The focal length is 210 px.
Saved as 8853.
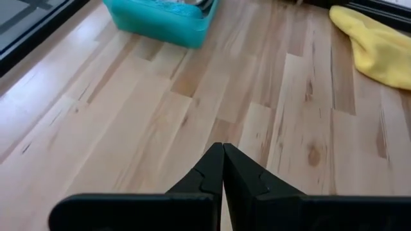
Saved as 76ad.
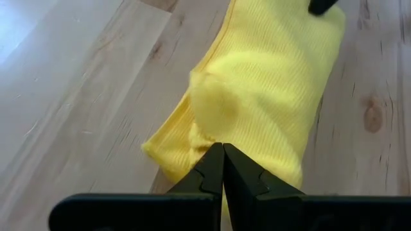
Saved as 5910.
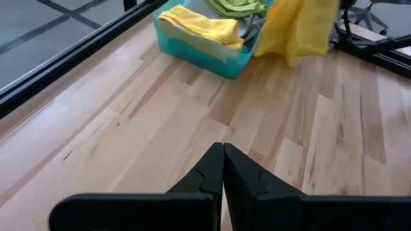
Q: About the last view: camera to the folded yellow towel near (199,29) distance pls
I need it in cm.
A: Estimated at 36.3 centimetres.
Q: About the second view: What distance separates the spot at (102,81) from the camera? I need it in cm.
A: I'd say 15.7 centimetres.
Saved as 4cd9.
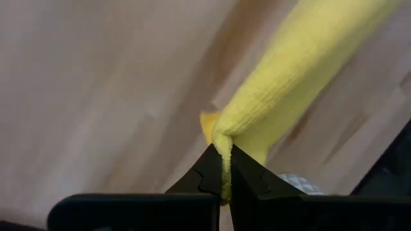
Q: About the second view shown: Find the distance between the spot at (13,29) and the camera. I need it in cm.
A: Maybe 16.0 centimetres.
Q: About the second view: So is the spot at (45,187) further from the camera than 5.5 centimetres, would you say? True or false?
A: true
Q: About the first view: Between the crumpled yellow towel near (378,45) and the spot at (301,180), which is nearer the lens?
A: The spot at (301,180) is nearer.
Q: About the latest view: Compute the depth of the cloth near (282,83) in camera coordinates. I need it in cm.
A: Around 10.3 centimetres.
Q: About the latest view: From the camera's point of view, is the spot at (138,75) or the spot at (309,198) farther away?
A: My answer is the spot at (138,75).
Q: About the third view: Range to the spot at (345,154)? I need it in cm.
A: The camera is 34.4 centimetres from the spot at (345,154).
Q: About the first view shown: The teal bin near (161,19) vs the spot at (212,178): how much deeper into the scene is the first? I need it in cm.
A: About 27.6 centimetres further away.
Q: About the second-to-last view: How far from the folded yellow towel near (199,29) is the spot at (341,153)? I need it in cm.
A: Roughly 32.0 centimetres in a straight line.
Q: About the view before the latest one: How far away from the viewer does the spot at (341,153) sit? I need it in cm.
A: Depth: 34.3 centimetres.
